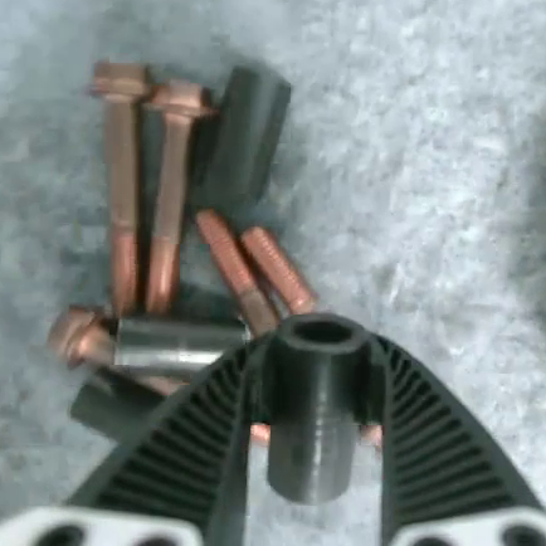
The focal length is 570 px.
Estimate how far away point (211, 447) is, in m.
0.091
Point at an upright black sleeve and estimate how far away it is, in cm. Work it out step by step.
Position in the image: (312, 414)
Endpoints: (286, 498), (338, 317)
Span in pixels = sqrt((338 - 286)**2 + (498 - 317)**2) = 188 px
True span ~ 4.0 cm
Distance = focal length * true span / span in pixels = 570 * 4.0 / 188 = 12.1 cm
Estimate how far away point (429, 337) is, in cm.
16.4
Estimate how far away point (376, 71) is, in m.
0.161
